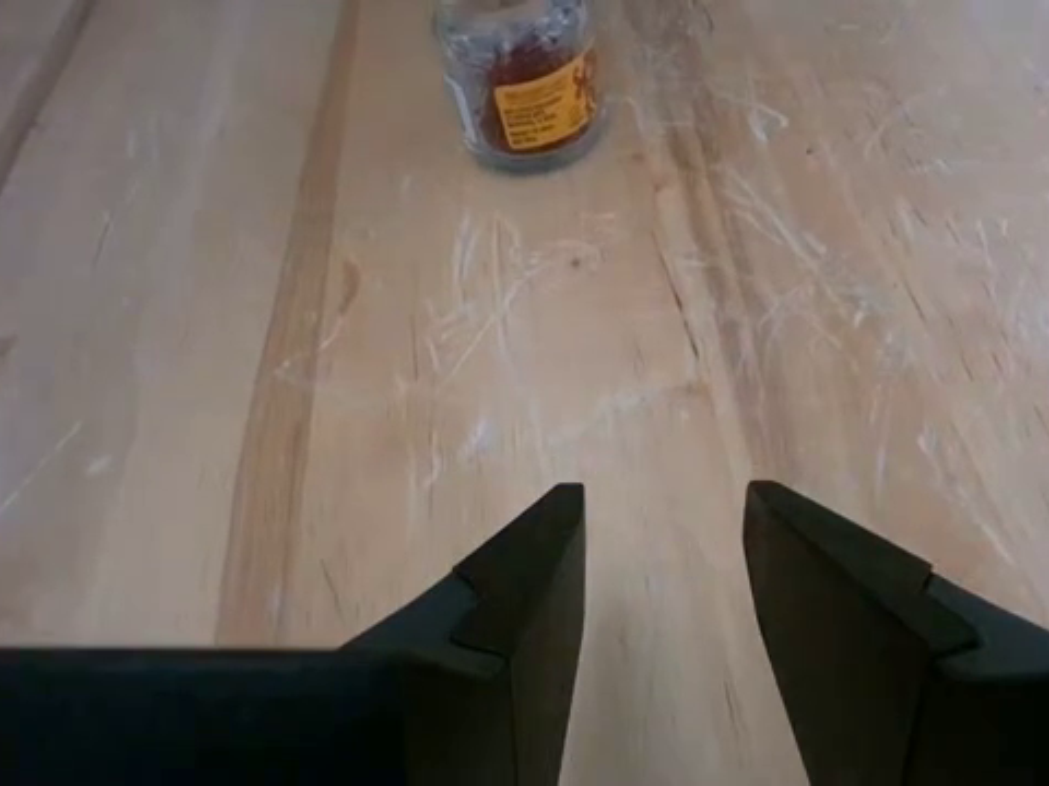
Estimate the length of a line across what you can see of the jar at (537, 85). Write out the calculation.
True size: about 3.9 cm
Opposite edges: (449, 85), (595, 85)
Size in the image = 595 - 449 = 146 px
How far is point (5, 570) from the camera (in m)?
0.150
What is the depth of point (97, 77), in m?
0.265
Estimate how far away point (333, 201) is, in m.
0.203
